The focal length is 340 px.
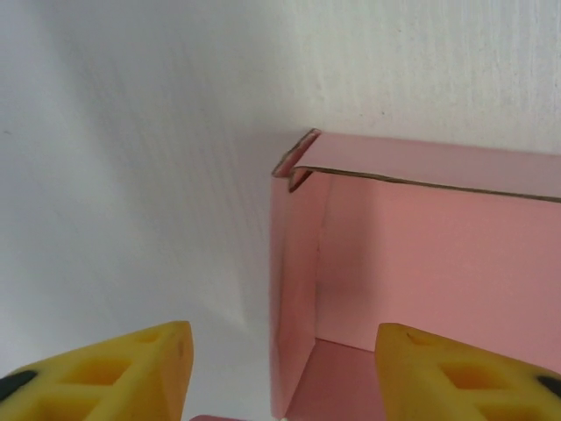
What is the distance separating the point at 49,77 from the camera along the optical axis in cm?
13.9

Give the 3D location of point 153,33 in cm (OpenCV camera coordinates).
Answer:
(-4.2, -6.0, 11.6)

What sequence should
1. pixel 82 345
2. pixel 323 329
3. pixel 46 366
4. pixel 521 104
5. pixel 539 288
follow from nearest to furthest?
pixel 46 366, pixel 521 104, pixel 539 288, pixel 323 329, pixel 82 345

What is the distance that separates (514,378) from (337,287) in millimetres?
81

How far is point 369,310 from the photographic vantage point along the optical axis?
14.3 centimetres

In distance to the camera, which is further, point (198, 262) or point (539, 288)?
point (198, 262)

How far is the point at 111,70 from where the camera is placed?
5.04 inches

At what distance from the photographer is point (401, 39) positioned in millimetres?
94

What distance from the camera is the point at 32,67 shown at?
0.457 ft

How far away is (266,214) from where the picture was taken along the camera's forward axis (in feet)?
0.454

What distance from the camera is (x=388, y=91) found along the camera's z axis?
0.102 metres

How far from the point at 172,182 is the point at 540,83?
129 millimetres

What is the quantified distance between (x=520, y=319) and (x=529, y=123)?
72 millimetres

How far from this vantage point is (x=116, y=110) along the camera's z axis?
0.136m

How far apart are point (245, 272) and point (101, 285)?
0.335ft

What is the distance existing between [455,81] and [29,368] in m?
0.123

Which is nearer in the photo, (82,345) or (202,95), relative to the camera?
(202,95)

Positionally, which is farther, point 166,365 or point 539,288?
point 539,288

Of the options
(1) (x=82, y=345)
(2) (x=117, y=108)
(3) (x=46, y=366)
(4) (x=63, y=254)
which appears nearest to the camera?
(3) (x=46, y=366)

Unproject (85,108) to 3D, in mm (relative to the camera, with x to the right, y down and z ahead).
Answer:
(-79, -42, 141)

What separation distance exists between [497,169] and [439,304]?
0.205 ft

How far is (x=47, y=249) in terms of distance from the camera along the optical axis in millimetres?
203

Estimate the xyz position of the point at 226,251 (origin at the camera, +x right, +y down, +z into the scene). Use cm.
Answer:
(-2.3, 1.8, 15.6)
